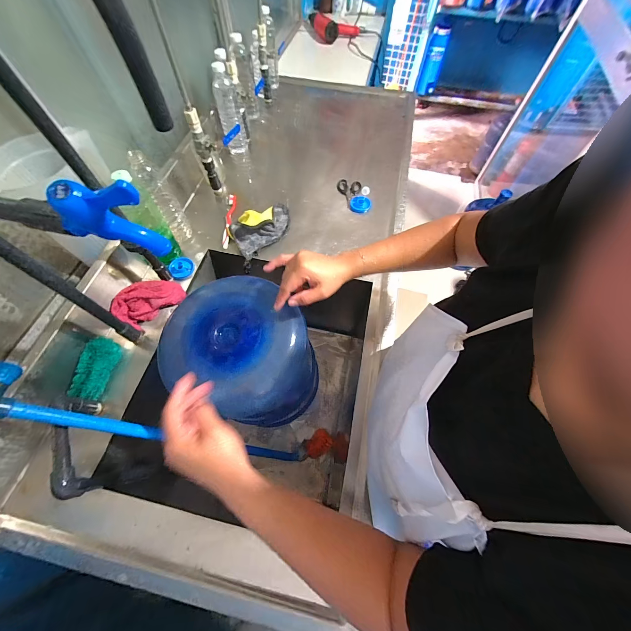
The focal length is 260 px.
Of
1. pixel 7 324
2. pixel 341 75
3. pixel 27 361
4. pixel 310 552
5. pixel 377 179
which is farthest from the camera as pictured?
pixel 341 75

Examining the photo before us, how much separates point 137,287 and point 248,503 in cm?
50.5

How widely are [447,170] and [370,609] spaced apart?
2.666m

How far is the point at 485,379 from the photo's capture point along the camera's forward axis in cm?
39.1

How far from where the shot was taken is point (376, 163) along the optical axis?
86.4 cm

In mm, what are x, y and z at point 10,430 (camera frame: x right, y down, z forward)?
(-487, 183, 423)

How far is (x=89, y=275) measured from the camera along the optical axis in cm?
50.4

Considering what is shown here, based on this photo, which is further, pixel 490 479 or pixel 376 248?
pixel 376 248

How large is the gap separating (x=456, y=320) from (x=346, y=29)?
1.681m

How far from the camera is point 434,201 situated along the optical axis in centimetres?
202.7

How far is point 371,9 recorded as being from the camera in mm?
1366

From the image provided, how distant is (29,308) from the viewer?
0.535 metres

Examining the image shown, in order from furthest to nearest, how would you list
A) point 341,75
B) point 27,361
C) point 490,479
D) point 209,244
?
point 341,75
point 209,244
point 27,361
point 490,479

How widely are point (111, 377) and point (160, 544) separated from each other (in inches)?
12.25

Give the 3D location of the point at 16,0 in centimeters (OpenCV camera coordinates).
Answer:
(-49.6, -52.4, 44.0)

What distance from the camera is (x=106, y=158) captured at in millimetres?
610

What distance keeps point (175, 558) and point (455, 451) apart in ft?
1.495

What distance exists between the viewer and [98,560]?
40.3cm

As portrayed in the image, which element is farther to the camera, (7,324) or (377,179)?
(377,179)

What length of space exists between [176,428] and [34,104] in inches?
16.06

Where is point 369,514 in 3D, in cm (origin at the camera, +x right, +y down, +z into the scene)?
(8.7, 32.2, 42.9)

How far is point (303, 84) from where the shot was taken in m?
1.026

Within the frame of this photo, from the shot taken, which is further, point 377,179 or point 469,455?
point 377,179
